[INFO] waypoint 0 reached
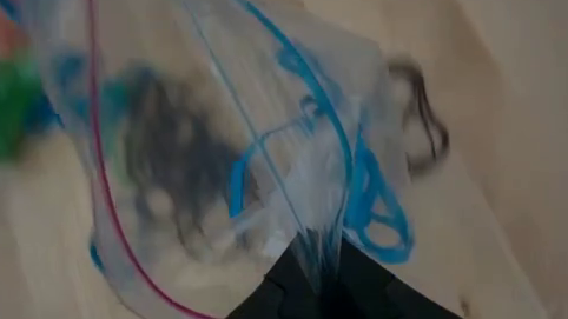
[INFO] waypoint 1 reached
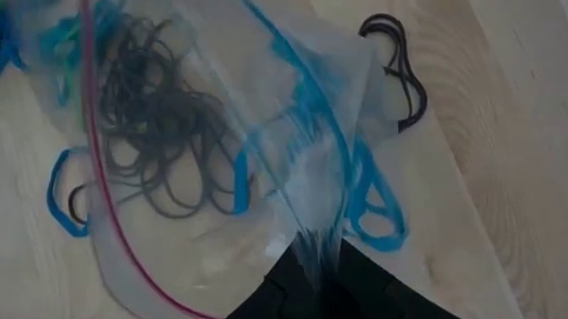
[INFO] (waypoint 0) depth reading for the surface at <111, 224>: 11.7 in
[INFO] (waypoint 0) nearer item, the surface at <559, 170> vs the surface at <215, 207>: the surface at <559, 170>
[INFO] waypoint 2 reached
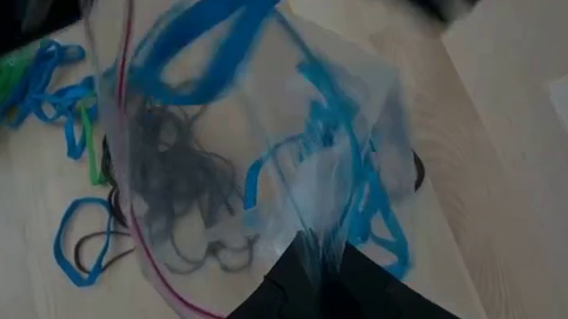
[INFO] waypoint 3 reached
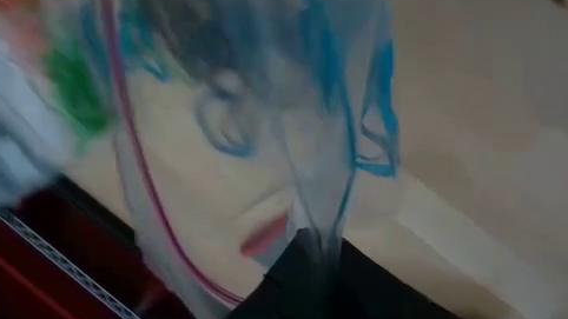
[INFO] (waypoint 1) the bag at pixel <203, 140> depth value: 10.2 in
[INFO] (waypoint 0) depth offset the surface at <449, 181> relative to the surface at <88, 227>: -2.9 in
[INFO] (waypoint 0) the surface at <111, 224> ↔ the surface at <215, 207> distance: 3.6 in
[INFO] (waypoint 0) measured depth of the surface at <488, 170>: 8.8 in
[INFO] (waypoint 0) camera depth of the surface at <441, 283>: 8.7 in
